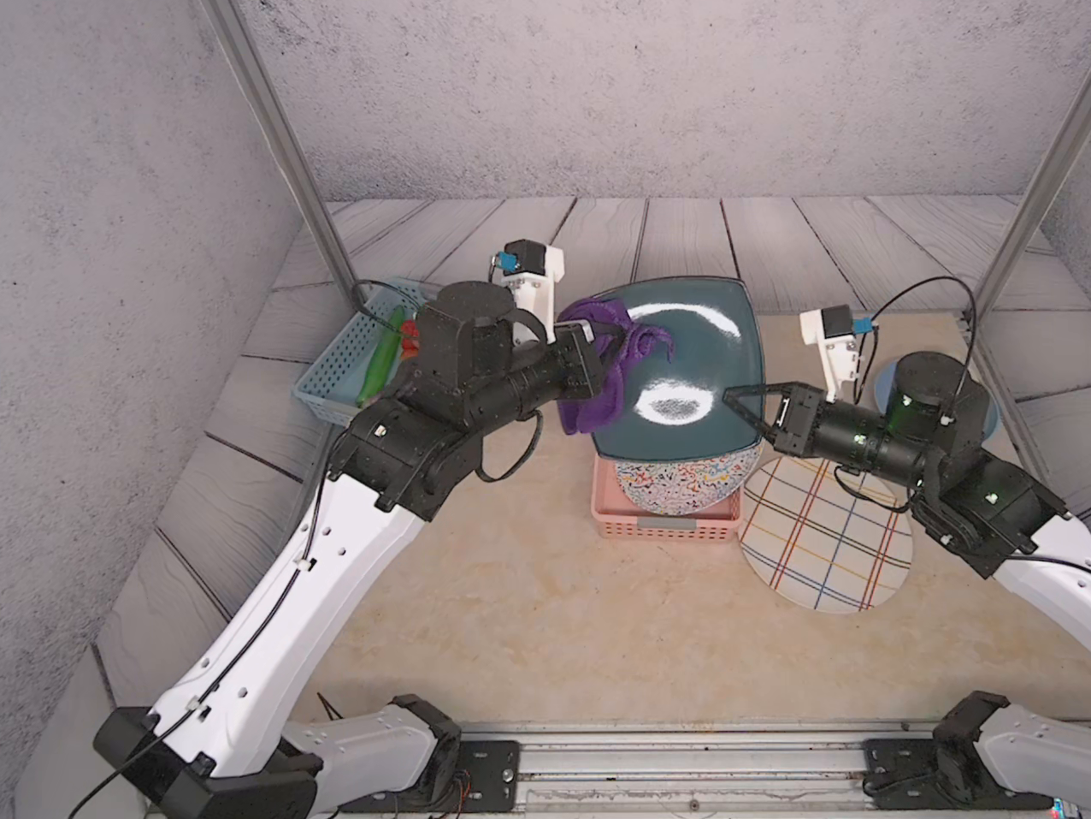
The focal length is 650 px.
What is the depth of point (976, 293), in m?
1.228
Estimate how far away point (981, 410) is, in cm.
49.2
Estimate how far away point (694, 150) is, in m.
1.016
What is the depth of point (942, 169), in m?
1.038
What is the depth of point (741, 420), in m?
0.639
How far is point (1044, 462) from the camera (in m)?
1.078
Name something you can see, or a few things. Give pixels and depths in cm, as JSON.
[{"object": "pink perforated plastic basket", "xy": [614, 512], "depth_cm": 97.0}]
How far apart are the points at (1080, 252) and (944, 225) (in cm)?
21.0
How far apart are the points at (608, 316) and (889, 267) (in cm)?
75.6
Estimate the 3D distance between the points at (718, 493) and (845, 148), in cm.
57.3
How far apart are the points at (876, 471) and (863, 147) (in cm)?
63.7
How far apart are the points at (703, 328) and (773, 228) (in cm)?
53.6
